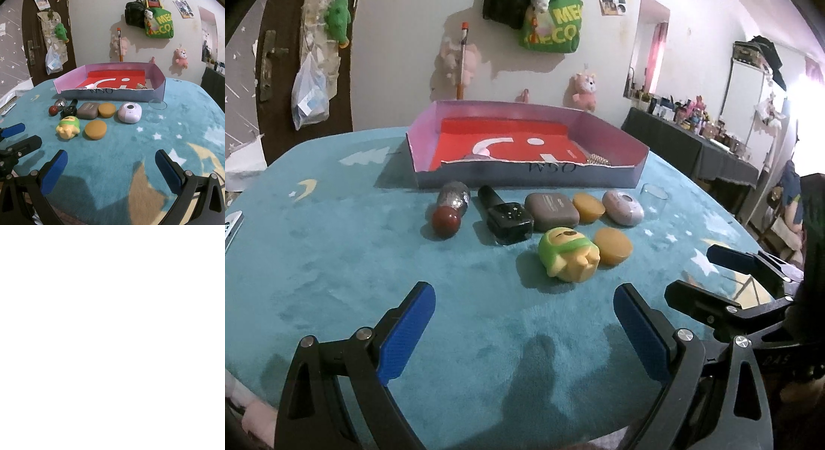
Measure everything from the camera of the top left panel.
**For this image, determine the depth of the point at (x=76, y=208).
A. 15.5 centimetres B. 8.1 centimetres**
B. 8.1 centimetres

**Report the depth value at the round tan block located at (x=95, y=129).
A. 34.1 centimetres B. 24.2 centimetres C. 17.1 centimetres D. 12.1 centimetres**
C. 17.1 centimetres

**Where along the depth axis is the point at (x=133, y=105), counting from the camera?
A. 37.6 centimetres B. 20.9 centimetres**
B. 20.9 centimetres

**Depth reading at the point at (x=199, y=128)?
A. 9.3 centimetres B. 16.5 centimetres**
B. 16.5 centimetres

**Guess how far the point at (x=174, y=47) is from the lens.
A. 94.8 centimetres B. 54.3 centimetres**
A. 94.8 centimetres

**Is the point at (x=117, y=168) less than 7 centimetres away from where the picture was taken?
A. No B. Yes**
A. No

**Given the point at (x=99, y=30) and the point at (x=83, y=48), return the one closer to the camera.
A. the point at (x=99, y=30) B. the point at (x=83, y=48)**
A. the point at (x=99, y=30)

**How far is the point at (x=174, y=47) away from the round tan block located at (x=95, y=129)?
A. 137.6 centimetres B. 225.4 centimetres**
A. 137.6 centimetres

